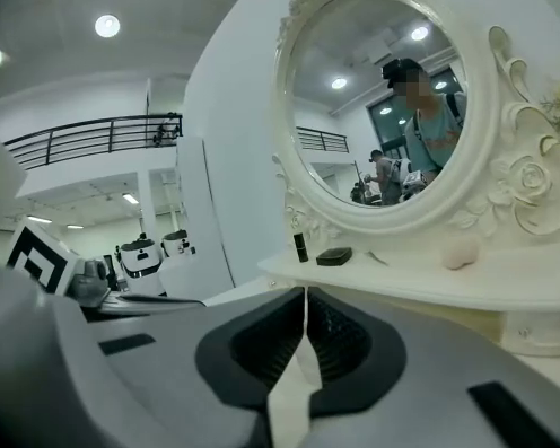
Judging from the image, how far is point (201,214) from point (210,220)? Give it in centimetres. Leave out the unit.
9.7

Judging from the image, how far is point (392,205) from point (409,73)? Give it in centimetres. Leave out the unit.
25.7

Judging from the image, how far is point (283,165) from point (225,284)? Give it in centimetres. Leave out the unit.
147.6

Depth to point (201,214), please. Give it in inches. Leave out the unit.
59.9

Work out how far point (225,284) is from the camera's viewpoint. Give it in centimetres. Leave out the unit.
163.0

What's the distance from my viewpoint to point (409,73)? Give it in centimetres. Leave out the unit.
18.5

